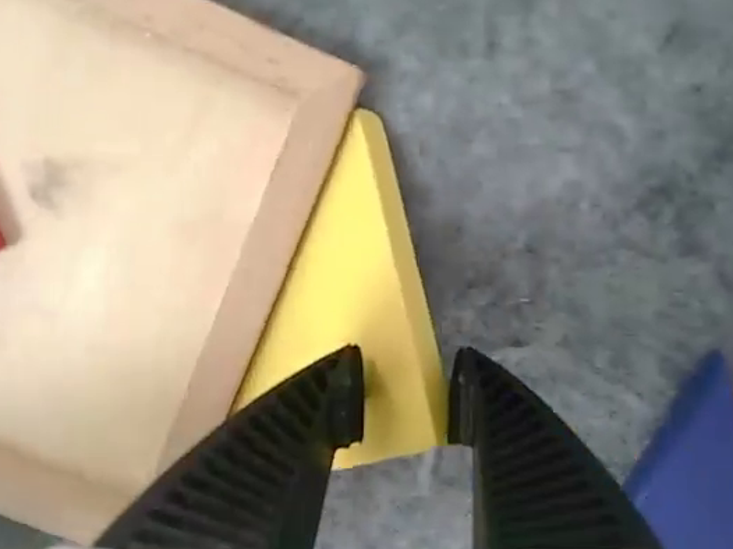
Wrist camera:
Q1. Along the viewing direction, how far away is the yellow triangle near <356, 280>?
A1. 134 mm

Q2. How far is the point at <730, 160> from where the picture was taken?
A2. 130 mm

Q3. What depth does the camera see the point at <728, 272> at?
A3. 135 mm

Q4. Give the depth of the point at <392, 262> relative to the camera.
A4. 128 mm

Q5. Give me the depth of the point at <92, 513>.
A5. 155 mm

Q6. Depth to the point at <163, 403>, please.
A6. 153 mm

